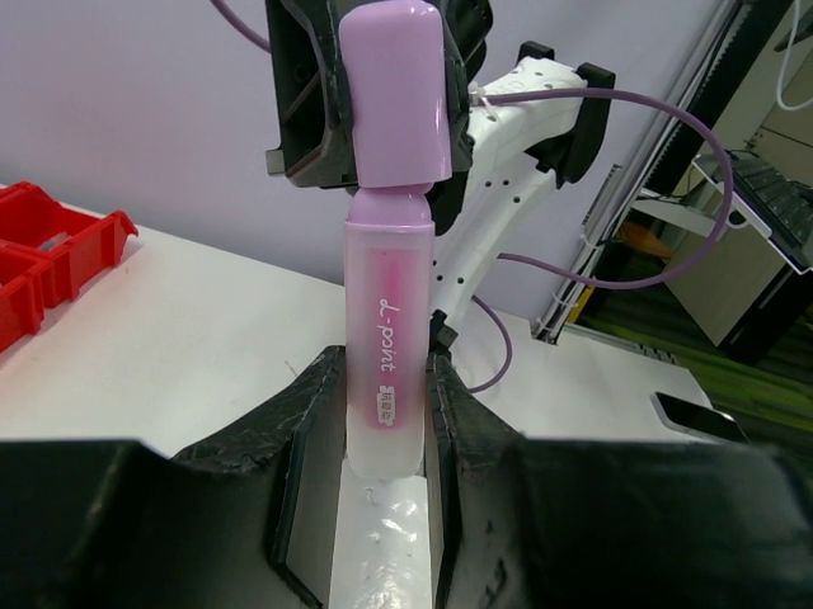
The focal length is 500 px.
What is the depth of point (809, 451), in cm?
240.9
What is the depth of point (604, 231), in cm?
74.1
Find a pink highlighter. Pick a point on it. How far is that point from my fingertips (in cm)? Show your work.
Where the fingertips would meet: pixel (386, 364), depth ≈ 14.9 cm
Pink highlighter: pixel (390, 38), depth ≈ 10.8 cm
Forward = object depth - fingertip depth = 10.8 - 14.9 = -4.1 cm
Right of the fingertips ≈ 0.3 cm
Down from the fingertips ≈ -7.6 cm
Straight-line distance = sqrt(forward^2 + right^2 + down^2) = sqrt((-4.1)^2 + 0.3^2 + (-7.6)^2) = 8.6 cm
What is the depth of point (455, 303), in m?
0.507
